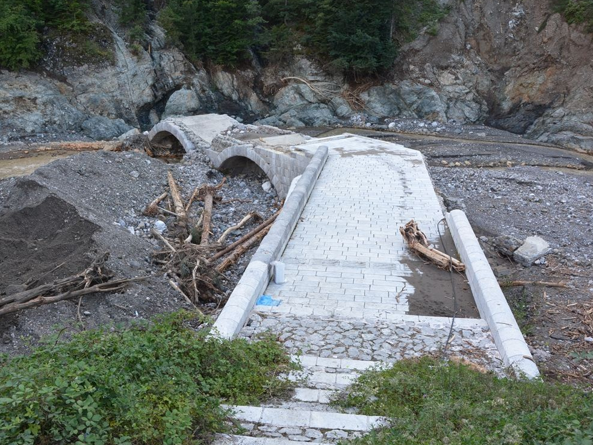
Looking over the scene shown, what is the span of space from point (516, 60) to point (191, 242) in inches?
880

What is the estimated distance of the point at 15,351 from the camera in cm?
692

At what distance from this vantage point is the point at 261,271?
7.77 meters

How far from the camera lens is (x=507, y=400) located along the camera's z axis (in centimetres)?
415

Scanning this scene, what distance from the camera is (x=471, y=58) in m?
28.5

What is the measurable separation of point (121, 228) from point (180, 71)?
1941 centimetres

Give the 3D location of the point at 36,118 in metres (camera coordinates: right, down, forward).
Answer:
(-11.83, -4.74, 23.63)

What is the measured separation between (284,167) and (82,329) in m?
8.98

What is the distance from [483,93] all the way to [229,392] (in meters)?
26.7

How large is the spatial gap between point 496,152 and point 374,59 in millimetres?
10817

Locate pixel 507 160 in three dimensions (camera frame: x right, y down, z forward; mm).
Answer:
(7203, -2118, 18145)

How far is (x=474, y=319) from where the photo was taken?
23.1 ft

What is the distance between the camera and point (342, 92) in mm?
29004

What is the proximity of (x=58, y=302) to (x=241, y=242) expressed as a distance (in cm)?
450

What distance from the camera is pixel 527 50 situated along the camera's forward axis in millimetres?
26929

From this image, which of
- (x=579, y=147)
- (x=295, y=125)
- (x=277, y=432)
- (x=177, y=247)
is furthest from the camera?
(x=295, y=125)

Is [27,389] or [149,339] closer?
[27,389]

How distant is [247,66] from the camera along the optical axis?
1202 inches

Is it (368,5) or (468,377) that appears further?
(368,5)

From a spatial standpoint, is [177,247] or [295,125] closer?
[177,247]

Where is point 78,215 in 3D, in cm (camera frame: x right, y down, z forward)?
(-436, -14, 1043)

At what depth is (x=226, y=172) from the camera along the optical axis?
1849cm

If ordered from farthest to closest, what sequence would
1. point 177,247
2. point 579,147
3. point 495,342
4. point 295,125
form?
point 295,125
point 579,147
point 177,247
point 495,342
